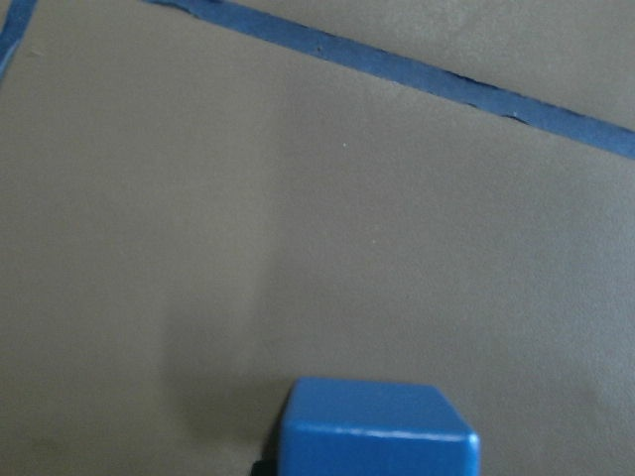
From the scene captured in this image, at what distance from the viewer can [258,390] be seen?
0.159m

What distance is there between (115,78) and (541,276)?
0.552 ft

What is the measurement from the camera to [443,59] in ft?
0.543

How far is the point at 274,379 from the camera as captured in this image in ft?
0.524

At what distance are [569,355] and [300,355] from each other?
9.4cm

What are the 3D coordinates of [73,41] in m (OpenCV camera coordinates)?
(-0.090, -0.072, 0.168)

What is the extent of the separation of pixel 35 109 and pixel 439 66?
0.483 ft

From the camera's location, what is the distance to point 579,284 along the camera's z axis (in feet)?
0.525

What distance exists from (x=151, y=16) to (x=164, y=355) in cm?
12.3

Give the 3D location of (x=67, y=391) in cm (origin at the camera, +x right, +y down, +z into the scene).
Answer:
(-8.6, 5.4, 15.8)

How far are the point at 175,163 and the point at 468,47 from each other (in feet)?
0.374

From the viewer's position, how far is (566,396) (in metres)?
0.158

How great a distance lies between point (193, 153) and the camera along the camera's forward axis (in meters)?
0.165

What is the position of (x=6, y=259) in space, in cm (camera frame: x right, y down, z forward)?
(-11.0, 0.8, 16.1)

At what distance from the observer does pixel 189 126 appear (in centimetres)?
16.6

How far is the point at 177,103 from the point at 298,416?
0.116 m

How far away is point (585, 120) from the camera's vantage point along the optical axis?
0.163m

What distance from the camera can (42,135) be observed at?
165 millimetres
